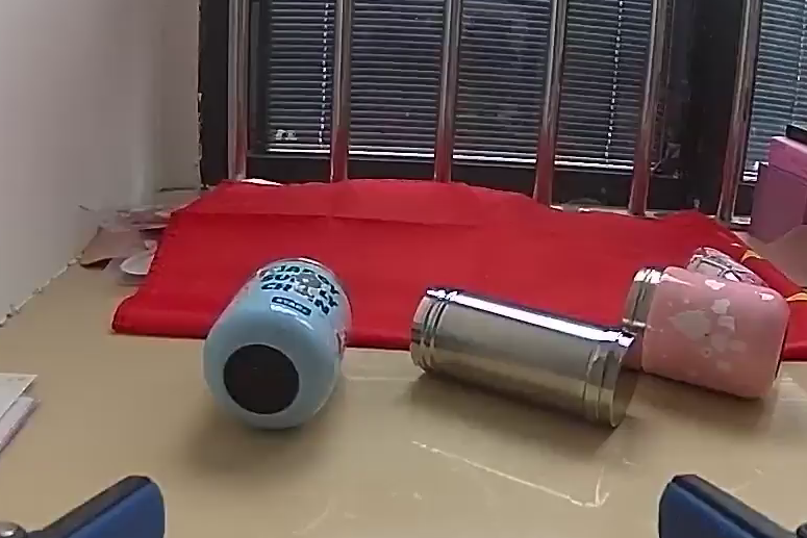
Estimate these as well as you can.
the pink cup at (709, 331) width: 8 centimetres
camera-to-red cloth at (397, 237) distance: 75 centimetres
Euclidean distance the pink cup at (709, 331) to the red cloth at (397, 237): 33 centimetres
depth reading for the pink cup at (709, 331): 52 centimetres
